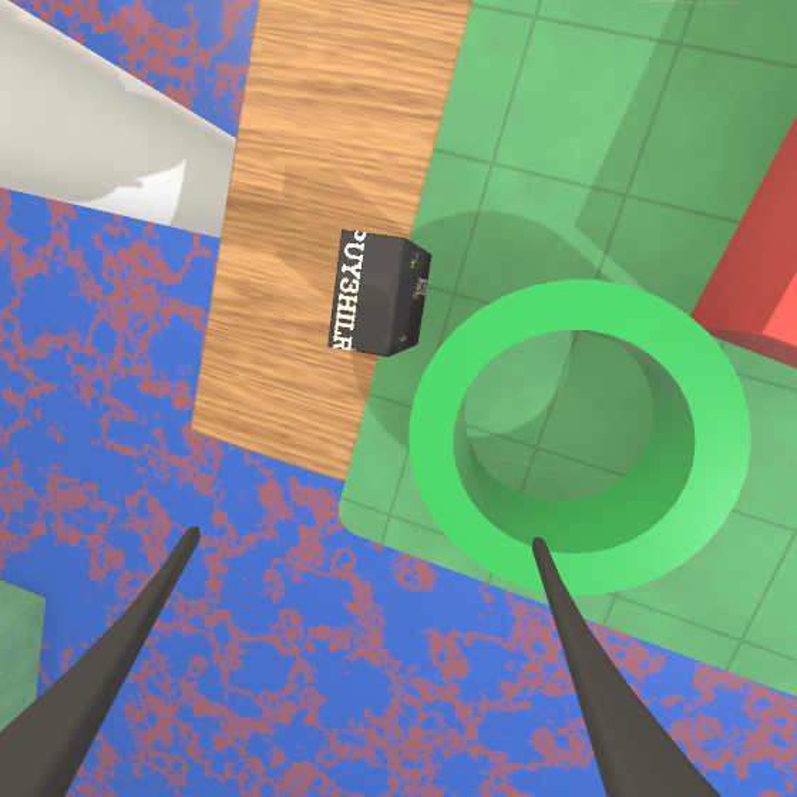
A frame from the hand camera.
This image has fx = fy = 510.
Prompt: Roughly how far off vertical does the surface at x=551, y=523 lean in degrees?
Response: 0

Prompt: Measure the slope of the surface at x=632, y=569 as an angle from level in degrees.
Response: 0

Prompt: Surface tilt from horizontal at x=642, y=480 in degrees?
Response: 90

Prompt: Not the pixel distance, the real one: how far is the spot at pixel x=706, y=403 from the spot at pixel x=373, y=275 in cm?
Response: 11

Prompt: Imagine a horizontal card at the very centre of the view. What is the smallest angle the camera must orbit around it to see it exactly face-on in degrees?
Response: 16

